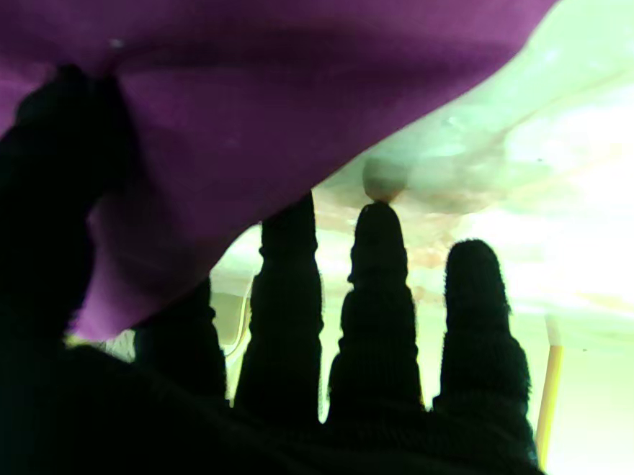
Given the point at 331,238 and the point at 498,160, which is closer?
the point at 498,160

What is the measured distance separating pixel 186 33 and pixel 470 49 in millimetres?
58

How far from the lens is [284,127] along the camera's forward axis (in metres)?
0.095

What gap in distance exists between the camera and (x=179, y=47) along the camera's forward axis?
0.083 m

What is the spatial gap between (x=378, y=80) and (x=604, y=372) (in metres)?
0.478

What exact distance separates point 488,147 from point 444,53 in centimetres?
3.8

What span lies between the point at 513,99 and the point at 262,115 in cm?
5.7

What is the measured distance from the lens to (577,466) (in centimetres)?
43.3

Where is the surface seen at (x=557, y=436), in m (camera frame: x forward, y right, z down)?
(0.446, 0.246, 0.206)

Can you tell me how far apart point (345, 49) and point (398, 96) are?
0.057 feet

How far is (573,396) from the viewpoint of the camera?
447 millimetres

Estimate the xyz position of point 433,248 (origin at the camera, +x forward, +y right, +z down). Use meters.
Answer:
(0.203, 0.056, 0.005)

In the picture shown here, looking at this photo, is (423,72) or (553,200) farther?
(553,200)

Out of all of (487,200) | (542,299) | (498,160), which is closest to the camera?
(498,160)

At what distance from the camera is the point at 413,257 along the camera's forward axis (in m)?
0.223

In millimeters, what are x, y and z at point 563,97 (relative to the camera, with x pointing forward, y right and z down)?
(89, 52, -30)

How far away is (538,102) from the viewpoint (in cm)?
9.3

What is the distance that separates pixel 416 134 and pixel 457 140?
11mm

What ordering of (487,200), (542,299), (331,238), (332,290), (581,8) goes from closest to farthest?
1. (581,8)
2. (487,200)
3. (331,238)
4. (542,299)
5. (332,290)

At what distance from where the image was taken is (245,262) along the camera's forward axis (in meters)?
0.323

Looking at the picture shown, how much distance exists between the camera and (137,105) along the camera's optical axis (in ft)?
0.297

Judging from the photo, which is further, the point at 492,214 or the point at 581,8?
the point at 492,214

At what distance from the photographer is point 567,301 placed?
0.857 feet
